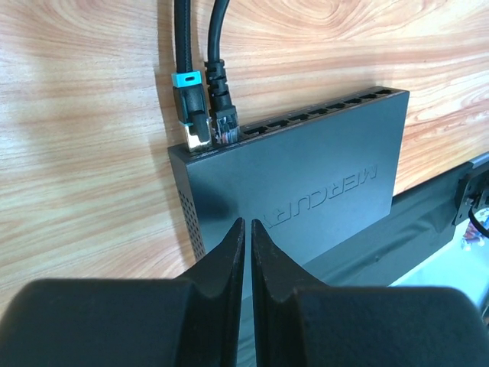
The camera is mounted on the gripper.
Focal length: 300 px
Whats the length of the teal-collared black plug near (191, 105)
3.3 cm

